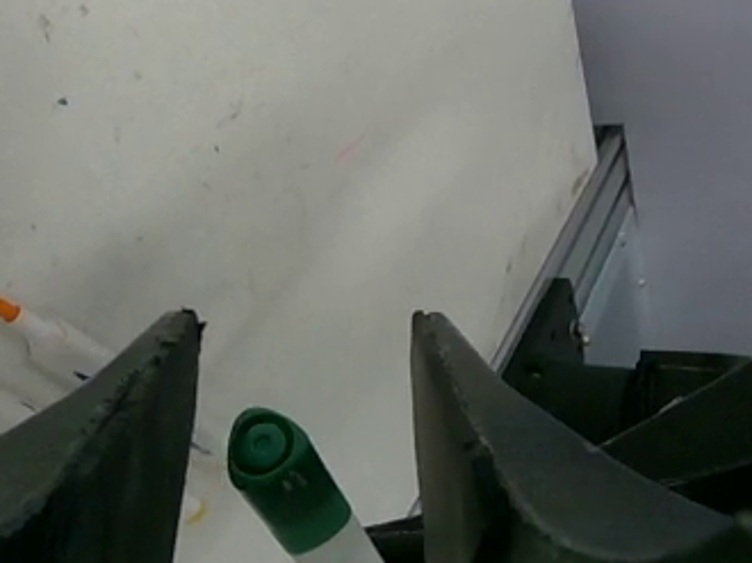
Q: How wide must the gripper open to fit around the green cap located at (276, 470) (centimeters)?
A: approx. 1.2 centimeters
